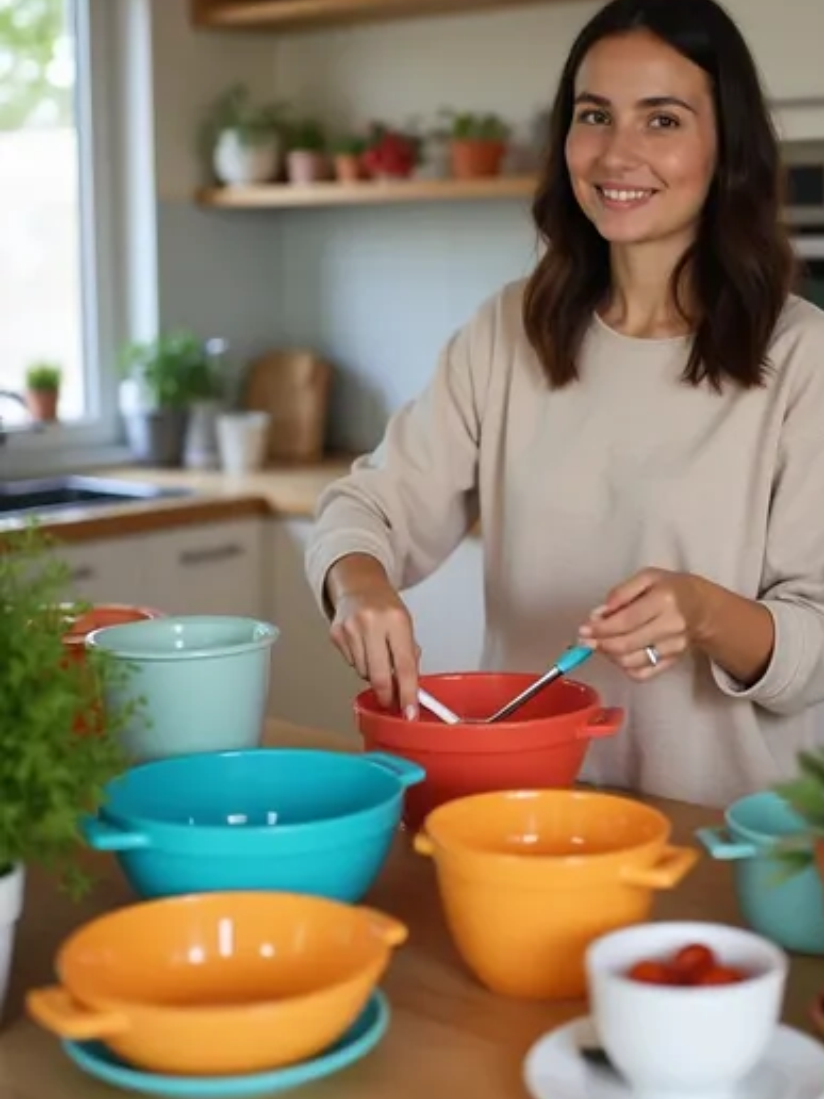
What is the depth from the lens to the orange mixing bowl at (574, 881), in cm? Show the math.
Opposite edges: (416, 851), (697, 851)
Actual size across the line of sight ~ 16.8 cm
Apparent size = 697 - 416 = 281 px
Focal length ~ 1800 px
Depth = focal length * actual size / apparent size = 1800 * 16.8 / 281 = 107.6 cm
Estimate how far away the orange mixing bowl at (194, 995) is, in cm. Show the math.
Opposite edges: (28, 993), (373, 993)
Actual size across the line of sight ~ 19.6 cm
Apparent size = 373 - 28 = 345 px
Depth = focal length * actual size / apparent size = 1800 * 19.6 / 345 = 102.3 cm
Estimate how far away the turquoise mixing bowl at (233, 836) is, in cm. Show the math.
Opposite edges: (84, 823), (397, 829)
Actual size across the line of sight ~ 20.6 cm
Apparent size = sqrt((397 - 84)**2 + (829 - 823)**2) = 313 px
Depth = focal length * actual size / apparent size = 1800 * 20.6 / 313 = 118.5 cm
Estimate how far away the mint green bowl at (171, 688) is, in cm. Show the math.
Opposite edges: (87, 639), (277, 639)
Actual size across the line of sight ~ 14.5 cm
Apparent size = 277 - 87 = 190 px
Depth = focal length * actual size / apparent size = 1800 * 14.5 / 190 = 137.4 cm
